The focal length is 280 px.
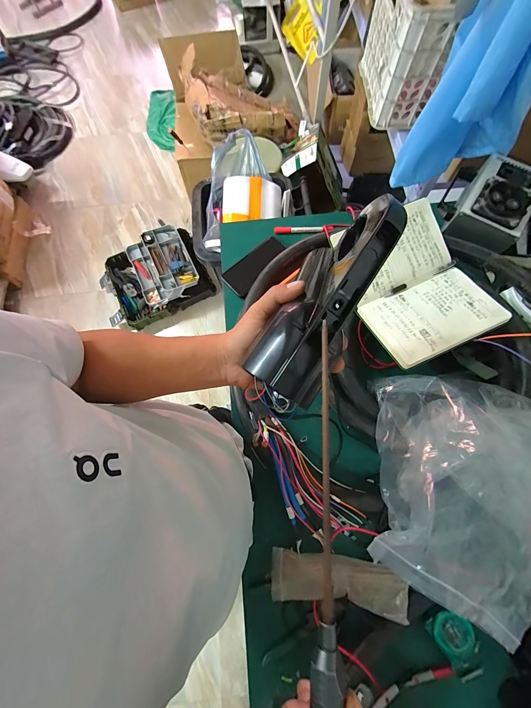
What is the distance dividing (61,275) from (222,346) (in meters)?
1.796

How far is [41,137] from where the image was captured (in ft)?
5.874

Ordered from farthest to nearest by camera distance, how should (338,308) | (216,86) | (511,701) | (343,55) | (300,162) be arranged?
(343,55) > (216,86) > (300,162) > (511,701) > (338,308)

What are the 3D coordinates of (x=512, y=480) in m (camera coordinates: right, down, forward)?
(0.365, 0.187, 0.414)

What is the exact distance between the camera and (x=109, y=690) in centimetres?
15.0

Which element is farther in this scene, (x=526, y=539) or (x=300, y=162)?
(x=300, y=162)

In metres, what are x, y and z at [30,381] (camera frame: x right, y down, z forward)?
(-0.152, 0.018, 0.180)

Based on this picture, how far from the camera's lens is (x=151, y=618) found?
0.186 metres

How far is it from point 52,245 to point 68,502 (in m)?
2.045

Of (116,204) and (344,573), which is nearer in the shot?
(344,573)

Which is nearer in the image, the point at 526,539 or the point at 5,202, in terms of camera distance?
the point at 526,539

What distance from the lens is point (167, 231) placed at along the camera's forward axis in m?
1.456

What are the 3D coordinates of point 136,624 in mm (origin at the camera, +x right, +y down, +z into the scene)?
(-81, 169, 175)

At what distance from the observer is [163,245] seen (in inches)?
56.65

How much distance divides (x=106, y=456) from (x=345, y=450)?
43.5 centimetres

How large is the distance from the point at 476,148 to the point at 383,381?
1.797ft

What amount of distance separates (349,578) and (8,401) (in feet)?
1.721

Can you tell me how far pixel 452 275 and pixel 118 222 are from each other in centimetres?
182.3

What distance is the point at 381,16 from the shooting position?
31.23 inches

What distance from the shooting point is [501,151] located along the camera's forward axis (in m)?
0.578

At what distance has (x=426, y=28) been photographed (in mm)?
660

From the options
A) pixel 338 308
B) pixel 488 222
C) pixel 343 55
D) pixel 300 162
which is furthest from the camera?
pixel 343 55

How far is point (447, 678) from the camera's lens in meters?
0.435
